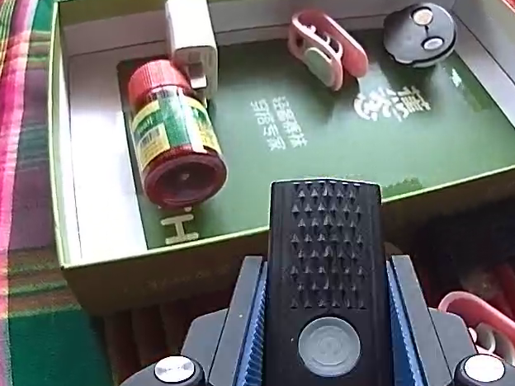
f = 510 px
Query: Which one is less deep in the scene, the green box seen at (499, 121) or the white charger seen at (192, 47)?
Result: white charger
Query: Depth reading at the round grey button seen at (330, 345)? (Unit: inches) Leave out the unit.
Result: 3.9
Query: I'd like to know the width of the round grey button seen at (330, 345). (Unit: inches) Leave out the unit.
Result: 0.5
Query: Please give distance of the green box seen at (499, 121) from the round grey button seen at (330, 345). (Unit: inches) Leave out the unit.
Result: 7.4
